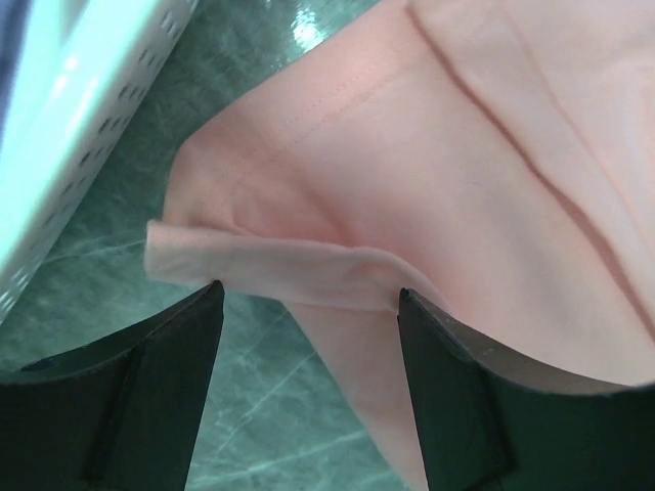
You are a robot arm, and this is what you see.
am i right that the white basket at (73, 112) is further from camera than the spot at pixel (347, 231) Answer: nope
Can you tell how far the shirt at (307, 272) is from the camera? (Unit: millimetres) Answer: 164 millimetres
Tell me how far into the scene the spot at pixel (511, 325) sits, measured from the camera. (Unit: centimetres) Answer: 18.3 centimetres
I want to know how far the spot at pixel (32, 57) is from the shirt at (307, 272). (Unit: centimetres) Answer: 11.0 centimetres
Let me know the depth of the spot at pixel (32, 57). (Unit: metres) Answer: 0.077 metres
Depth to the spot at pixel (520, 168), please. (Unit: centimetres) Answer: 16.2 centimetres
